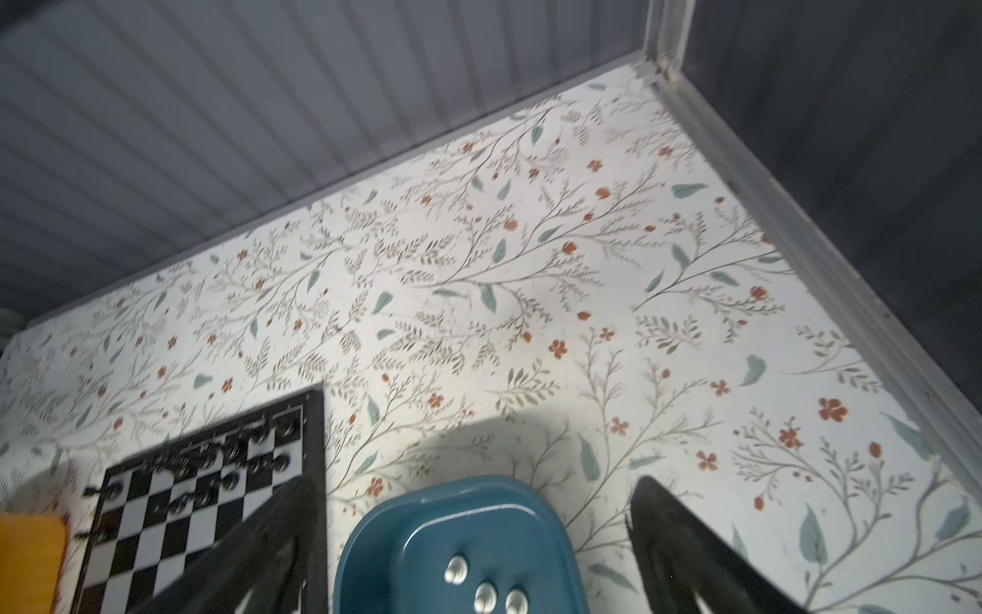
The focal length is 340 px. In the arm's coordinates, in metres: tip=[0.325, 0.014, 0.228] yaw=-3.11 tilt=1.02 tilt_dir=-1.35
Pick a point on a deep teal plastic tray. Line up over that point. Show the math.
Deep teal plastic tray: at (486, 519)
Going straight down, the gripper lands at: (537, 505)
Gap right in the image ≈ -0.049 m
Gap up in the image ≈ -0.007 m
Image right, in the arm's axes = (cos(yaw), sin(yaw)) = (cos(-3.11), sin(-3.11)) = (-1.000, -0.032)
Image up, in the arm's axes = (-sin(yaw), cos(yaw)) = (0.032, -1.000)
Move = gap right × image right + gap up × image up = -0.049 × (-1.000, -0.032) + (-0.007) × (0.032, -1.000) = (0.049, 0.009) m
New position = tip + move = (0.325, 0.014) + (0.049, 0.009) = (0.374, 0.023) m
Length of the move = √(0.049² + 0.009²) = 0.050 m
Lined up before moving (within 0.02 m)? 0.050 ≥ 0.02, so no
